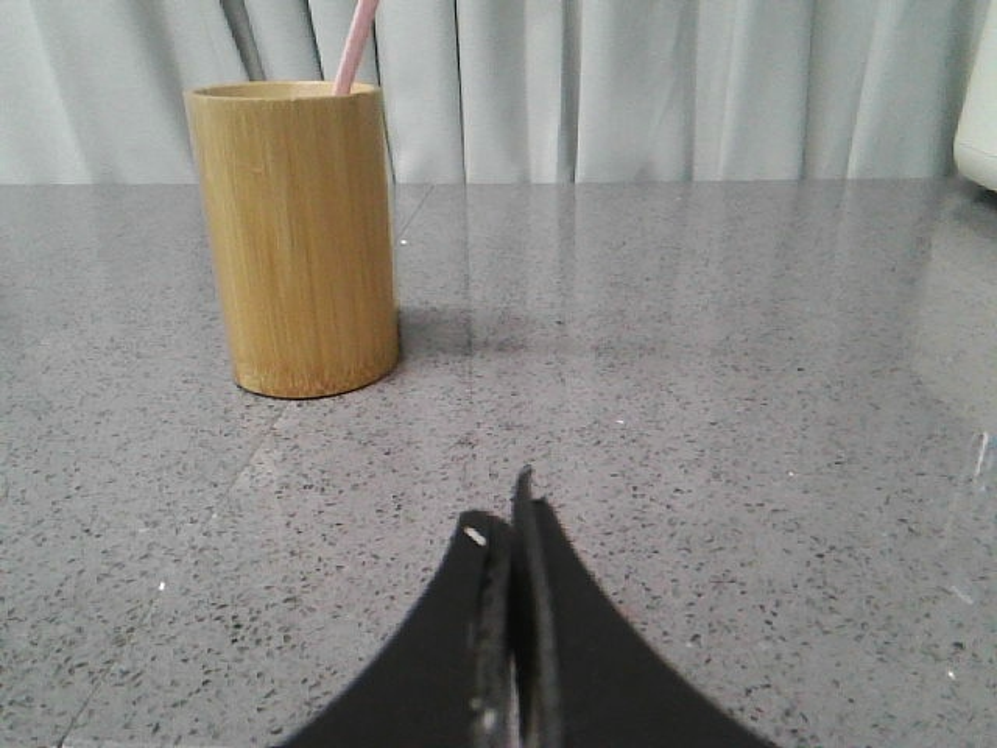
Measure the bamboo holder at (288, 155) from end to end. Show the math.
Physical size ≈ 14.9 cm
Edges: (282, 83), (305, 396)
Size in the image = √((305 − 282)² + (396 − 83)²) = 314 px
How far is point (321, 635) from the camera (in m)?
0.221
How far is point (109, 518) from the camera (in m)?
0.274
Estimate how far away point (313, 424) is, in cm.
33.1
